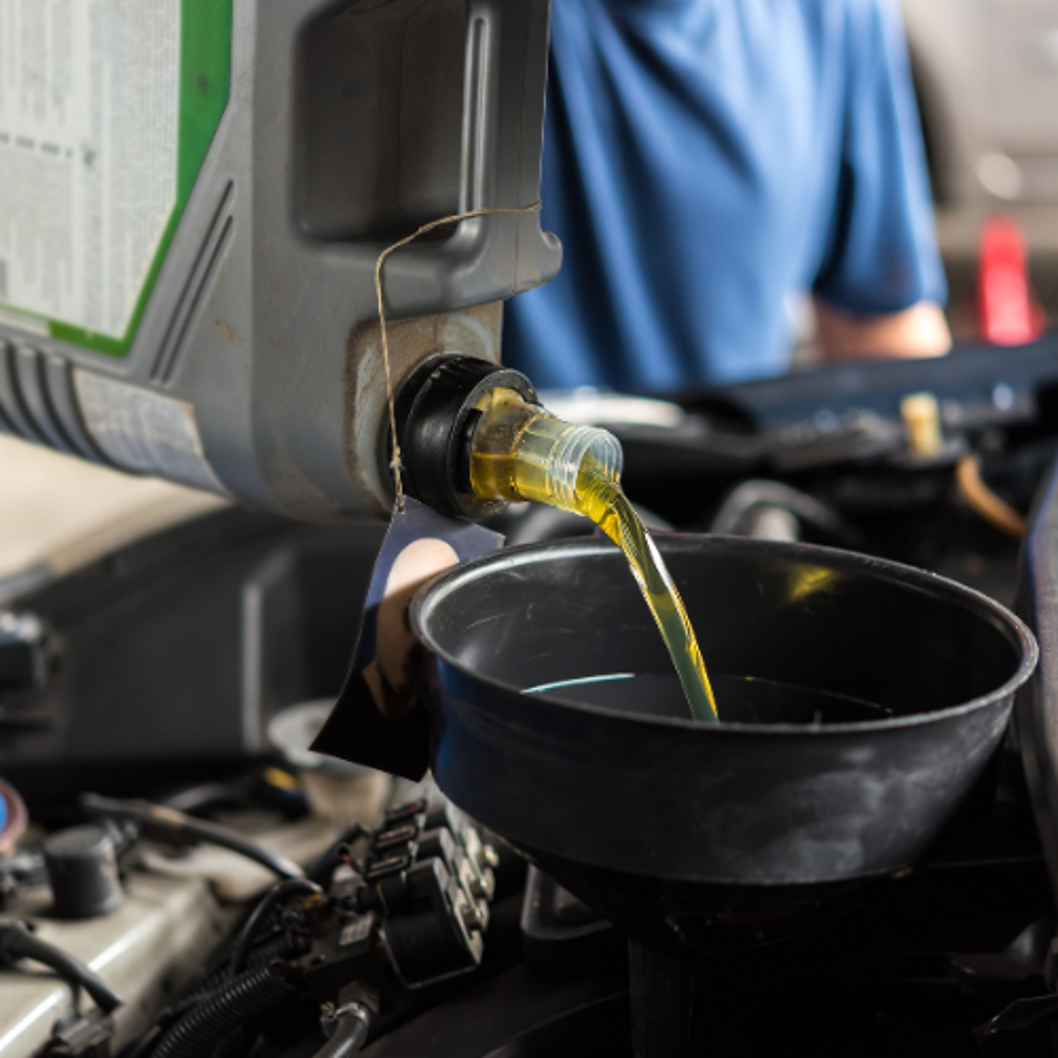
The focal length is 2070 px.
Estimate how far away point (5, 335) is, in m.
0.871
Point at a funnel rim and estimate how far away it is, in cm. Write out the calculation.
Pixel: (737, 542)
Endpoints: (411, 606), (1037, 657)
Span in the image = √((1037 - 411)² + (657 - 606)²) = 628 px
Actual span ≈ 19.9 cm
Depth = focal length · actual span / span in the image = 2070 · 19.9 / 628 = 65.6 cm
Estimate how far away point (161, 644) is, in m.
1.035
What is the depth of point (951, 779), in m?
0.592
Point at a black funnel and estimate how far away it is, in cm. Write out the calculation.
Pixel: (739, 786)
Endpoints: (434, 722), (1001, 726)
Span in the image = √((1001 - 434)² + (726 - 722)²) = 567 px
Actual span ≈ 16.7 cm
Depth = focal length · actual span / span in the image = 2070 · 16.7 / 567 = 61.0 cm
